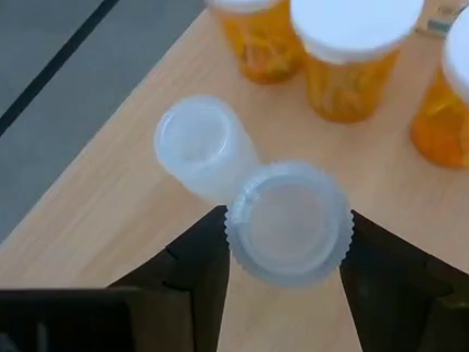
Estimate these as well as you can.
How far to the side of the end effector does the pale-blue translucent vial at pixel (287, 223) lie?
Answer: 0.2 cm to the left
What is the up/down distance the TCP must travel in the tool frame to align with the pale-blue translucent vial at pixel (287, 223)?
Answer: 1.2 cm up
